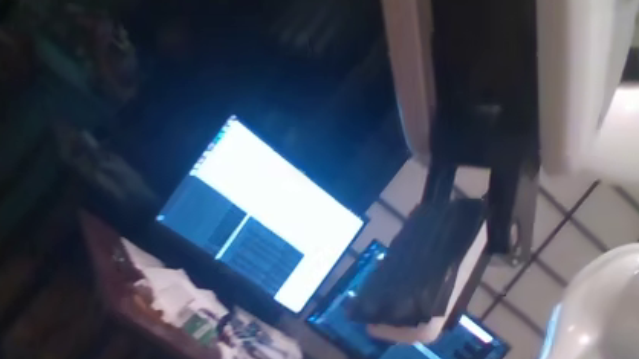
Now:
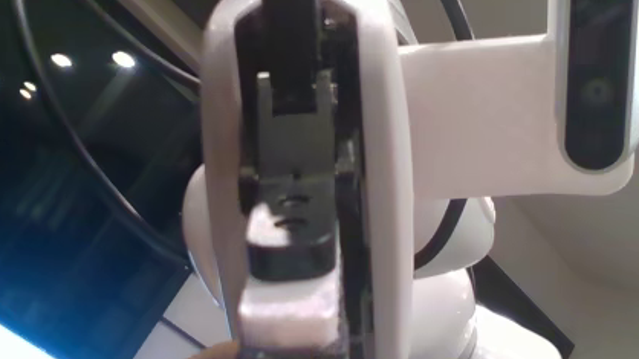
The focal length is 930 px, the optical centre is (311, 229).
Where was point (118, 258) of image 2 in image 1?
[376, 90]
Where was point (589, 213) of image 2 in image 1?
out of view
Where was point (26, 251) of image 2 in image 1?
[290, 76]
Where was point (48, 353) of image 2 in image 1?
[305, 176]
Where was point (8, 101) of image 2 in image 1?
out of view
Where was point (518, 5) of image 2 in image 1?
out of view
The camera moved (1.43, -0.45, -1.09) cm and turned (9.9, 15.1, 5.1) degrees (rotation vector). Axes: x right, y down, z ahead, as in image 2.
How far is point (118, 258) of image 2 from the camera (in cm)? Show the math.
Match in image 1: (376, 90)
Lens distortion: small
With the camera's turn undone = (376, 90) rotated by (-9.9, -15.1, -5.1) degrees = (123, 257)
Shift in x = 123 - 118 = 5 px, too small to triangulate
Depth by eye ≈ 315.6 cm
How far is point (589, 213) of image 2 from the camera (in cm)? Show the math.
Match in image 1: out of view, so can't triangulate
Depth by eye ≈ 330.8 cm
